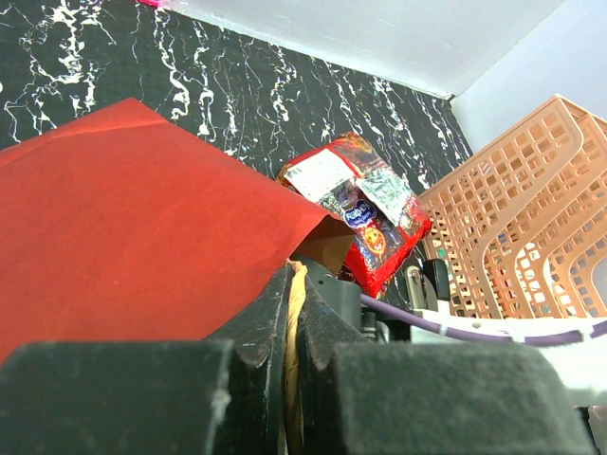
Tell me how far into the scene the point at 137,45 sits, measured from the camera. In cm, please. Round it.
54 cm
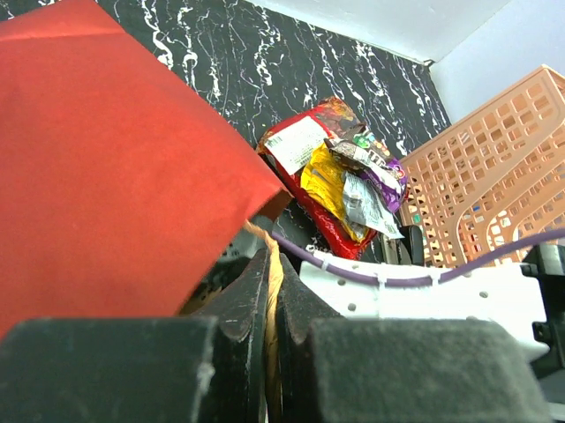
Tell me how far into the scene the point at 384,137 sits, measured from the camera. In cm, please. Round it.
69 cm
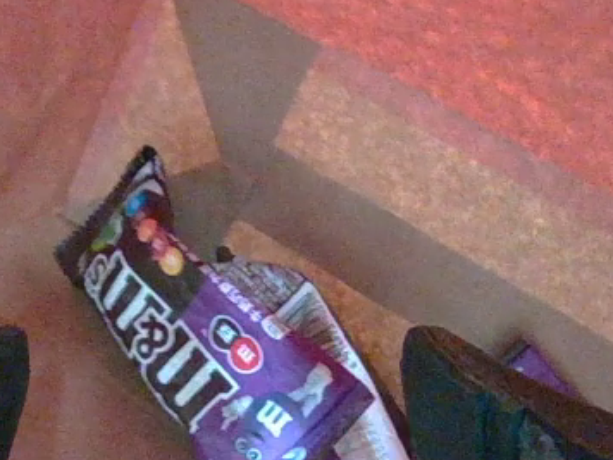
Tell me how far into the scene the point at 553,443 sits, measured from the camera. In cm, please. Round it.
8 cm
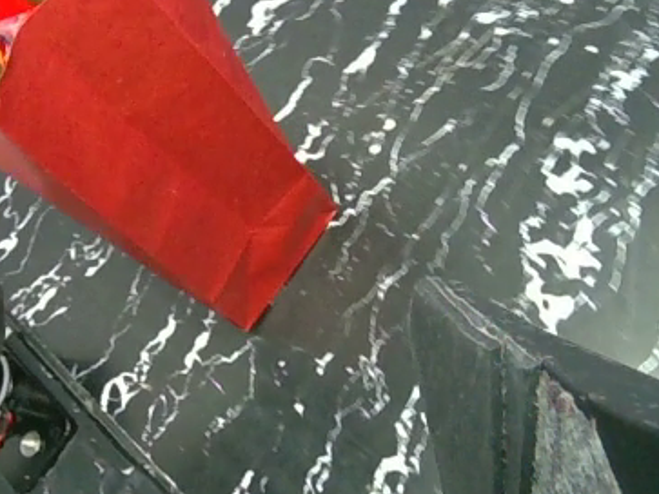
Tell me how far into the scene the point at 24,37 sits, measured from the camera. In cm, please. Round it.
32 cm
